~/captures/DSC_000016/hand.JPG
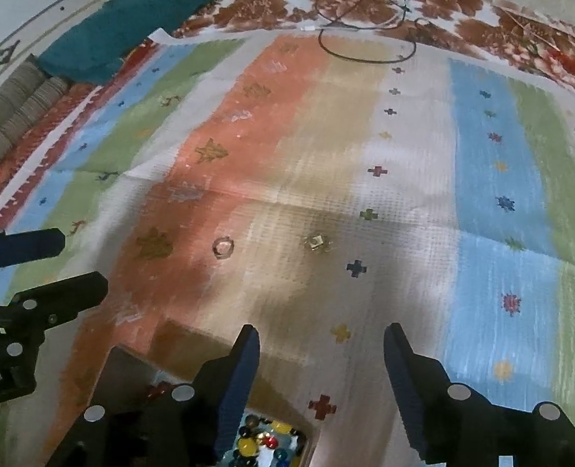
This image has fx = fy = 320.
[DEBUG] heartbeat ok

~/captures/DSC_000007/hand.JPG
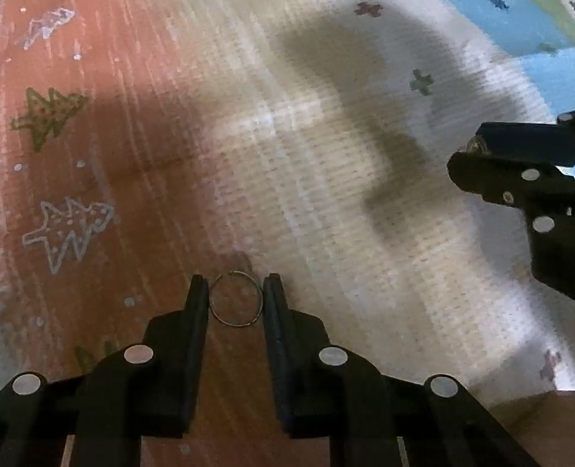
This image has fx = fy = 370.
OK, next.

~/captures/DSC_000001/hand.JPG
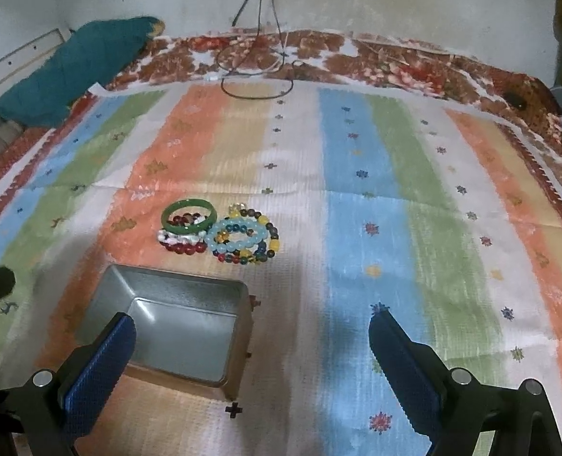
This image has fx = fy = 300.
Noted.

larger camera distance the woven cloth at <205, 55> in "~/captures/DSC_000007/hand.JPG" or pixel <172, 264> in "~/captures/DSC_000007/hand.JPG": woven cloth at <205, 55> in "~/captures/DSC_000007/hand.JPG"
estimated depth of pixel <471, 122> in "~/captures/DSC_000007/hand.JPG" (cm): 18
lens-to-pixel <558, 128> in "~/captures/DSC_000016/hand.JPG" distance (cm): 33
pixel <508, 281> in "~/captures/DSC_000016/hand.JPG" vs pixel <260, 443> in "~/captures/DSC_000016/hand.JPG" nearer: pixel <260, 443> in "~/captures/DSC_000016/hand.JPG"
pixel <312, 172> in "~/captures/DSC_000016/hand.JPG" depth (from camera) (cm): 32
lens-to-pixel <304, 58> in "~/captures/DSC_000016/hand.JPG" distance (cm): 46
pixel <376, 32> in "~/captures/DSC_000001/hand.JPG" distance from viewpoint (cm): 82
